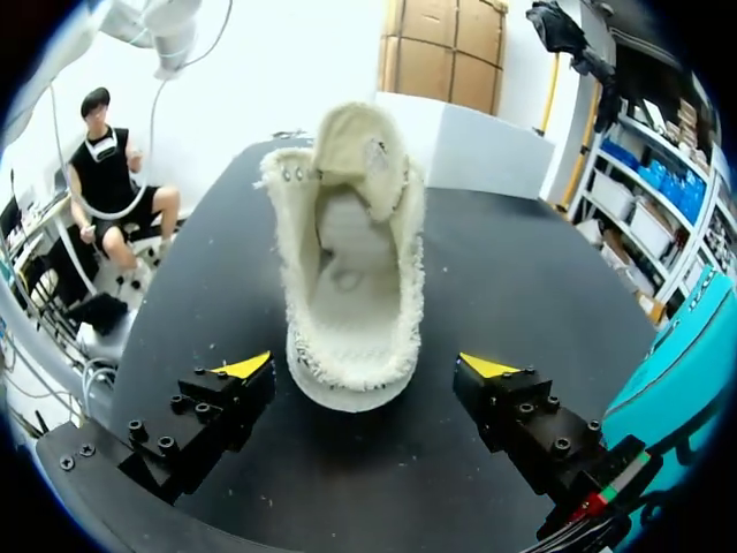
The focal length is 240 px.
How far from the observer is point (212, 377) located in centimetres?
6.9

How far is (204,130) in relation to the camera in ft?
3.606

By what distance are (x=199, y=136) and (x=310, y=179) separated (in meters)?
1.617

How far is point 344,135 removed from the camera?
0.528 ft

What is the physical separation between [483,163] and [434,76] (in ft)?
3.920

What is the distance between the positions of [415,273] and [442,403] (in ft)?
0.264

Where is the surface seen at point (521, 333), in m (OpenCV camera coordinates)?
(0.127, 0.050, 0.167)

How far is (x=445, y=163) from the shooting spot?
34.2 cm

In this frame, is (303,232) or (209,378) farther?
(303,232)

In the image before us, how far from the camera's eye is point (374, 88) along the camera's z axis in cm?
115.8

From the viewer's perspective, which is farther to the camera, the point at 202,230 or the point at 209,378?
the point at 202,230

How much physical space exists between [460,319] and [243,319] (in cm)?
16.2

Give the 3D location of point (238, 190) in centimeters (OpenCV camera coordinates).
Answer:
(-19.5, -12.4, 31.8)

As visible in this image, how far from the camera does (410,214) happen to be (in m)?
0.142

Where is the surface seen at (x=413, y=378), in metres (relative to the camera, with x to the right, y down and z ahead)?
(0.029, 0.065, 0.138)

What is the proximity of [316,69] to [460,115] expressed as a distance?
1.265 metres

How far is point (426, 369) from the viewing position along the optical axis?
0.144 m

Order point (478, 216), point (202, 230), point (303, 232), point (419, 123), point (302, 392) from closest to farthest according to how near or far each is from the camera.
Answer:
point (302, 392), point (303, 232), point (202, 230), point (478, 216), point (419, 123)

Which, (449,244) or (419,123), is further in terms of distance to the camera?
(419,123)

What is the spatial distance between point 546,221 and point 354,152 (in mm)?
375

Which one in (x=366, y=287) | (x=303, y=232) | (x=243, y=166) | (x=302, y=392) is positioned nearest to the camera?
(x=302, y=392)

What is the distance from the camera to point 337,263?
0.195 meters

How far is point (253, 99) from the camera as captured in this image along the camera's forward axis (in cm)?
106.3
